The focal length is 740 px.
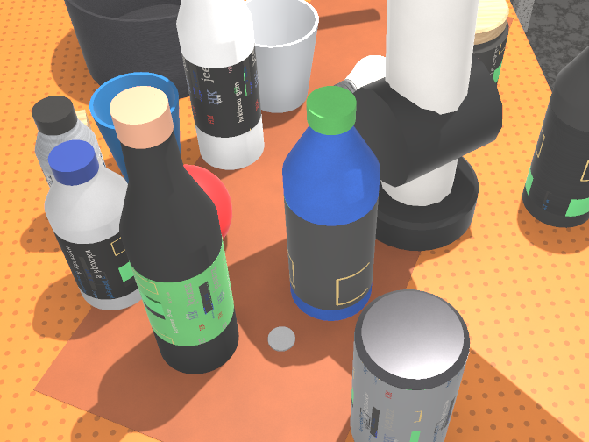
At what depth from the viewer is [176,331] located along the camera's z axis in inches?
19.72

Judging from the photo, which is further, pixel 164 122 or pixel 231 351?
pixel 231 351

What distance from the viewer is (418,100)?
51.6cm

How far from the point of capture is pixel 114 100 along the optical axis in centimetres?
39.1

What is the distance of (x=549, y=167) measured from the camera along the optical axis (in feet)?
1.917

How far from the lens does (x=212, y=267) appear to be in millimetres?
468

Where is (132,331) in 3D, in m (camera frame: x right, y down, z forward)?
(-0.123, 0.084, 0.571)

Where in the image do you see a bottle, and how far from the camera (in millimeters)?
(585, 125), 536 millimeters

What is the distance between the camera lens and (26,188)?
673 millimetres

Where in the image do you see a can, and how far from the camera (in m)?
[407, 367], 0.406 m

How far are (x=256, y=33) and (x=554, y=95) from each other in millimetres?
301

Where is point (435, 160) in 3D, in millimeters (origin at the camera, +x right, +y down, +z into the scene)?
(102, -44, 536)

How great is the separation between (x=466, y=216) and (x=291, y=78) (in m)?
0.213

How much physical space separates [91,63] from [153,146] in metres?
0.389

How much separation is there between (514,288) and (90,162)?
1.094 ft

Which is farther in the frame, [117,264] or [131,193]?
[117,264]

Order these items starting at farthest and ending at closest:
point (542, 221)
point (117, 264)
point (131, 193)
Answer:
point (542, 221)
point (117, 264)
point (131, 193)

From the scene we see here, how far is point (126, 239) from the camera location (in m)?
0.446

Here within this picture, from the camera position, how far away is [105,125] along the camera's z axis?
0.597 m
